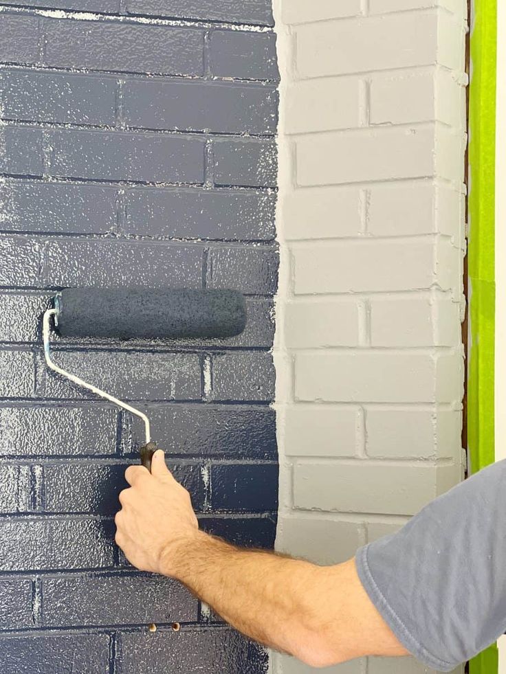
1. what length is the brick at pixel (377, 378)
It comes to about 20 cm.
2. How wide must the gripper open to fit around the paint roller at pixel (141, 325)?
Around 24 cm, I'd say.
3. Sanity check: how long is the navy blue painted brick at pixel (125, 376) really?
19 cm.
4. If I drew a straight line from the navy blue painted brick at pixel (125, 376) to the paint roller at pixel (141, 325), how long would it be?
Around 9 cm, point to point.
5. Please tell me the depth of the navy blue painted brick at pixel (125, 376) as seen from the camera.
Close to 151 cm.
6. What's the camera's distance to the paint roller at pixel (141, 325)?
Depth: 145 cm.
